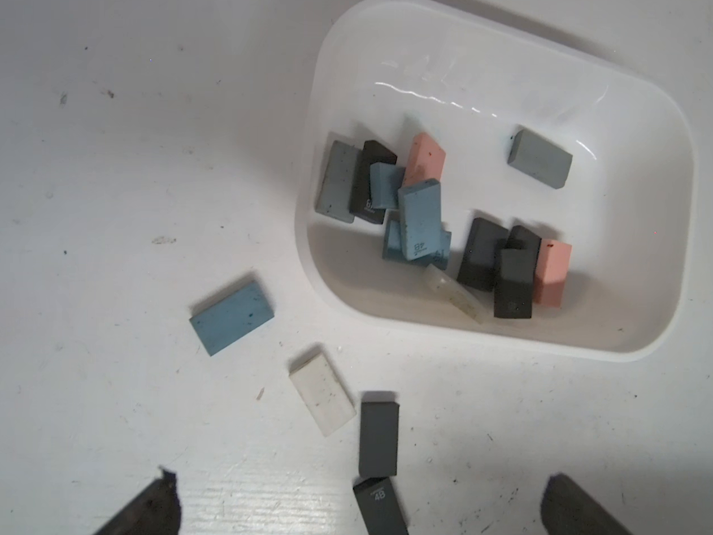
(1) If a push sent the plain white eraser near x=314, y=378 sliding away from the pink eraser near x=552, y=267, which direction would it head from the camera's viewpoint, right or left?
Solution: left
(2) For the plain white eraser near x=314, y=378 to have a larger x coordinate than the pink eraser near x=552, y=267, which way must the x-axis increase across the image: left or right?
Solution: left
